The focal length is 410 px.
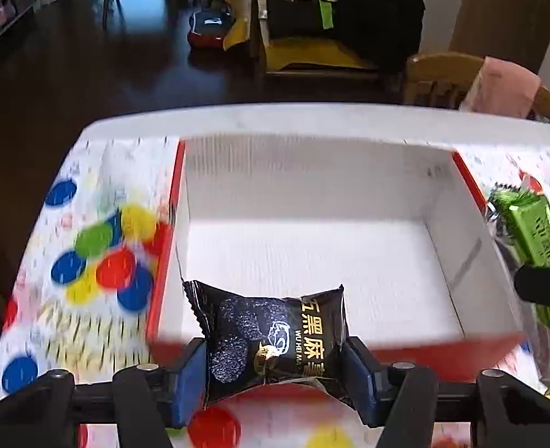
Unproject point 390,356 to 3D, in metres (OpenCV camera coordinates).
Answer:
(0.074, 0.084, 0.246)

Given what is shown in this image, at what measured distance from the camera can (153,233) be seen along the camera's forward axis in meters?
0.423

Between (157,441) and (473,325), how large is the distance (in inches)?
13.72

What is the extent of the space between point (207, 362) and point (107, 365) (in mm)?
229

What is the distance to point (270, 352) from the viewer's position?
14.2 cm

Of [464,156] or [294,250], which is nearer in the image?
[294,250]

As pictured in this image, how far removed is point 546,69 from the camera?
109.7 cm

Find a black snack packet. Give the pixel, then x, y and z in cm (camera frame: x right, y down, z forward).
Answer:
(272, 339), at (-0.1, 4.1, 14.5)

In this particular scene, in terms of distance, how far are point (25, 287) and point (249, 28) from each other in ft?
6.129

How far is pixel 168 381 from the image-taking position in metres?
0.101

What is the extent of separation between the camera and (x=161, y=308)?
0.250 meters

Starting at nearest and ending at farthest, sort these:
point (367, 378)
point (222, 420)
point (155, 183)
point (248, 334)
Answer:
point (367, 378), point (248, 334), point (222, 420), point (155, 183)

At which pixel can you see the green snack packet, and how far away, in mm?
(537, 239), 188 mm

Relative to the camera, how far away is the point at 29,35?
2.813 m

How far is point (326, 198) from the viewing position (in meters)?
0.433

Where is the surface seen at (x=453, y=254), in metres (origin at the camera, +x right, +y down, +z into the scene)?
(0.183, 0.030, 0.395)

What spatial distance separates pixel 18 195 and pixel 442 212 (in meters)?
1.643

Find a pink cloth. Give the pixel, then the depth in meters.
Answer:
(499, 91), 0.832 meters

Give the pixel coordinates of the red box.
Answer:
(416, 354)

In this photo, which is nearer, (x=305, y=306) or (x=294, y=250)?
(x=305, y=306)

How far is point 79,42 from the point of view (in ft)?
8.600
